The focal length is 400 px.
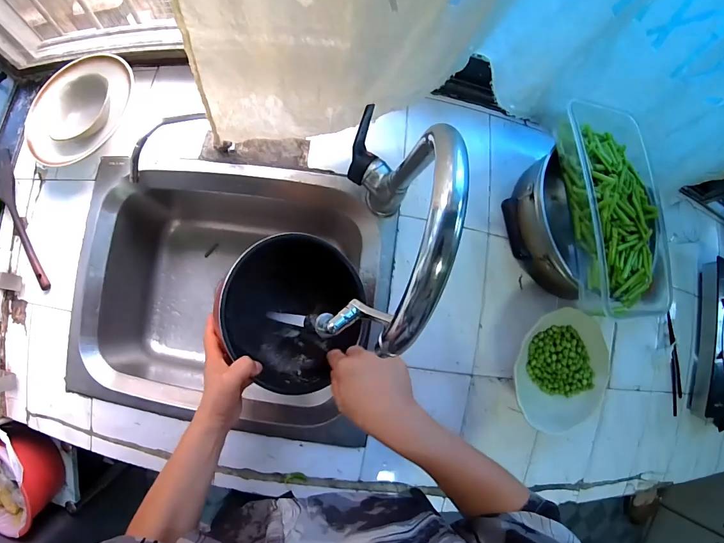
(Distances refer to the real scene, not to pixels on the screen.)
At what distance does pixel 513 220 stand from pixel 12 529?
1051 mm

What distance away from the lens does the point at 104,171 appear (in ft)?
1.797

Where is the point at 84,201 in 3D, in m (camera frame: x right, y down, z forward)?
(-0.460, -0.132, 0.538)

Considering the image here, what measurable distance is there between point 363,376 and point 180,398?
344 mm

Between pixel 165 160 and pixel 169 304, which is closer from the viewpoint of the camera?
pixel 165 160

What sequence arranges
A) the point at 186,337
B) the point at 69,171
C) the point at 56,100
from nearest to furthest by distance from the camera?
the point at 56,100, the point at 69,171, the point at 186,337

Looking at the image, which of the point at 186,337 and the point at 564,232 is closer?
the point at 564,232

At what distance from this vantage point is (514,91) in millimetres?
517

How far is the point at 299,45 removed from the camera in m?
0.337

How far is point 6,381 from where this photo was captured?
477 millimetres

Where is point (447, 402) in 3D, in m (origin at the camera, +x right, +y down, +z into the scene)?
(0.139, 0.203, 0.590)

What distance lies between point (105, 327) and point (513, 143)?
793 millimetres

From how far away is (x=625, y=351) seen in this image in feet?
2.139

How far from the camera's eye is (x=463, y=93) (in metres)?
0.632

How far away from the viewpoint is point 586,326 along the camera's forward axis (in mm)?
568

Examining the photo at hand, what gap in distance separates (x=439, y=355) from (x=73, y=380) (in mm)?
605

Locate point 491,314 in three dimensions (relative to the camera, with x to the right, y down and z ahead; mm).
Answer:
(210, 66, 609)

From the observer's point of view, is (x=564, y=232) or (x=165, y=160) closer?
(x=165, y=160)

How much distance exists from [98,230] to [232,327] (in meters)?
0.288

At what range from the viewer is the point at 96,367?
508mm

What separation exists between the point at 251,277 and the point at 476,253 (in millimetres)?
352

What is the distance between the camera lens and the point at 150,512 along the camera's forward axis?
315 mm

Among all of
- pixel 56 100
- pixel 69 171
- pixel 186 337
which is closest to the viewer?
pixel 56 100
